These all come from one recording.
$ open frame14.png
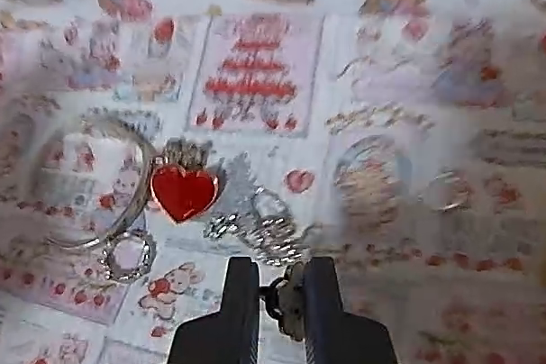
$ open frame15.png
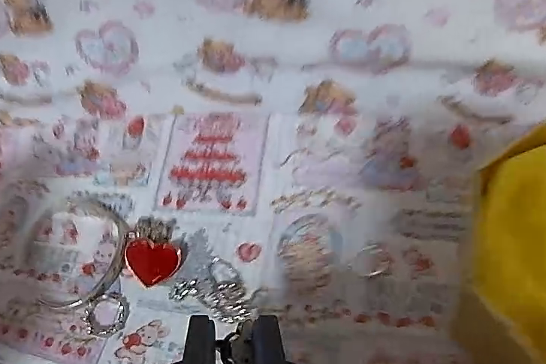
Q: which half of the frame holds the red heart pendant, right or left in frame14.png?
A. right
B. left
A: B
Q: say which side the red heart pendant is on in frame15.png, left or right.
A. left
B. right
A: A
